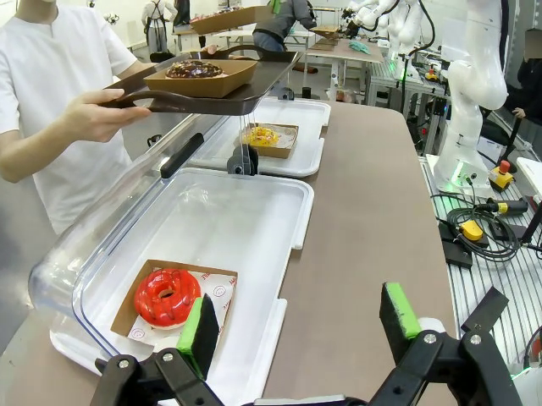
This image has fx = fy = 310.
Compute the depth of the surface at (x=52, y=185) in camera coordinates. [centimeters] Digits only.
59.2

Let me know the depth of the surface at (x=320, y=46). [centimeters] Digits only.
230.7

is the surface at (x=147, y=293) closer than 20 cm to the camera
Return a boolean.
False

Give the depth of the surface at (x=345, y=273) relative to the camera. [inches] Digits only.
17.9

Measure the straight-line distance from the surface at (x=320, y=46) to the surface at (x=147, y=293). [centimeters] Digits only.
249.5

